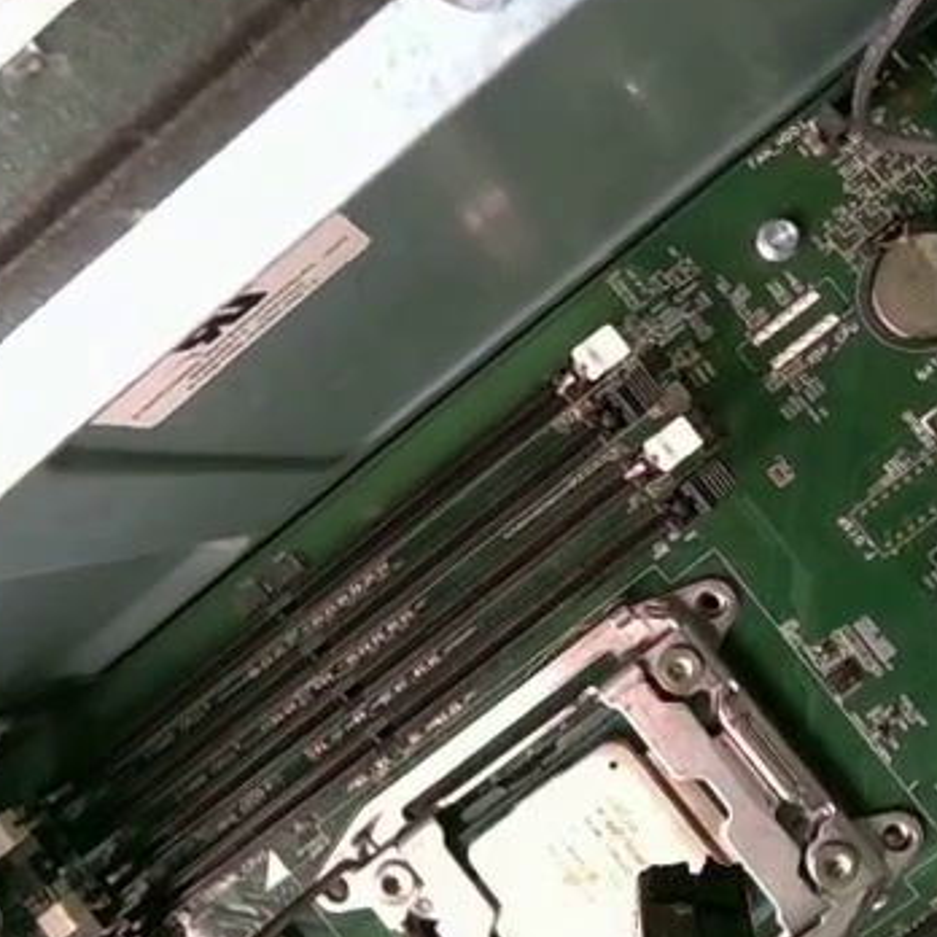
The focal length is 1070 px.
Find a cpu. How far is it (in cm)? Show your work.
Pixel: (561, 849)
Opposite edges: (505, 935), (673, 801)
Size in the image = √((673 − 505)² + (935 − 801)²) = 215 px
True size ≈ 4.2 cm
Depth = focal length × true size / size in the image = 1070 × 4.2 / 215 = 20.9 cm
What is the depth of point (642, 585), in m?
0.20
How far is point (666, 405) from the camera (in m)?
0.20
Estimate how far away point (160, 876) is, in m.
0.22
